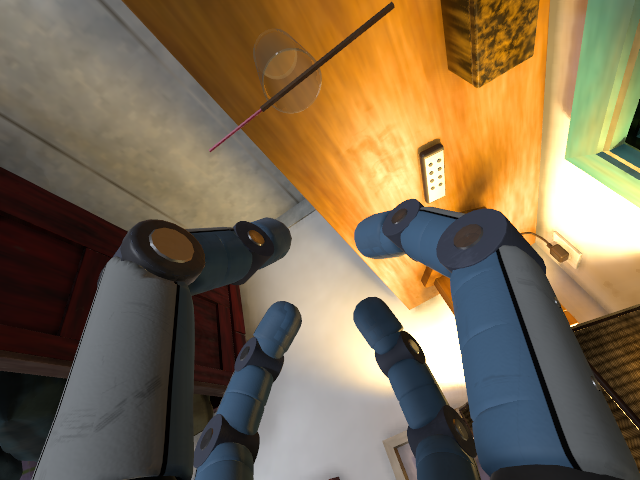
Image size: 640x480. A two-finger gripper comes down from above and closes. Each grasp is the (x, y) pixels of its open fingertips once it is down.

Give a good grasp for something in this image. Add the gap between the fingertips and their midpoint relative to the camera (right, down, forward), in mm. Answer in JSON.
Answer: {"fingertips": [[416, 182], [446, 167]], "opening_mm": 61, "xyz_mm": [208, -122, 563]}

